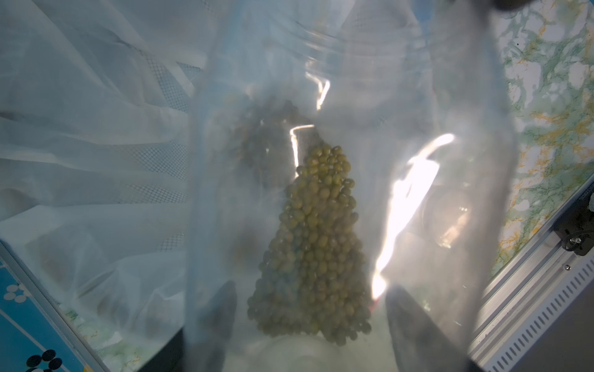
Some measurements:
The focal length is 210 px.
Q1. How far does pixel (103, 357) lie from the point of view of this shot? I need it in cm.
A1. 35.4

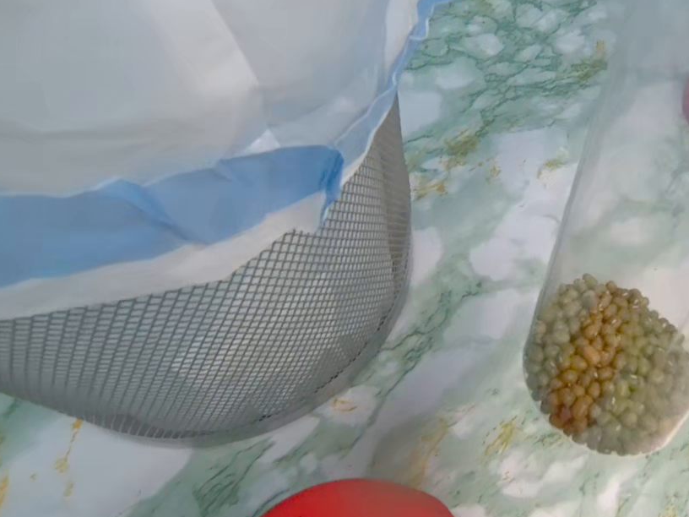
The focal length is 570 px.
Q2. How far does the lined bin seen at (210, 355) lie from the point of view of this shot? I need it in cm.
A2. 23.4

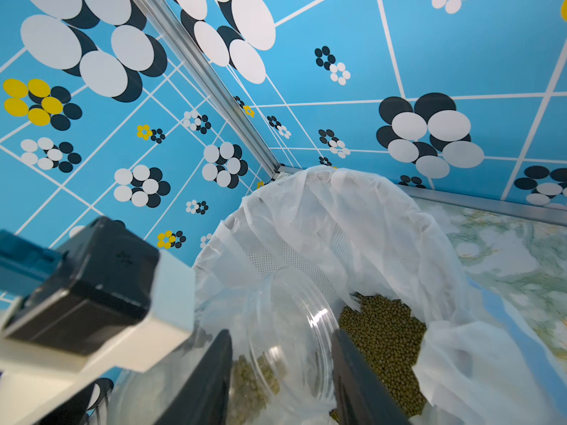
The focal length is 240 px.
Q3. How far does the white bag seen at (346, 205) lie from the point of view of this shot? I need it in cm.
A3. 24.2

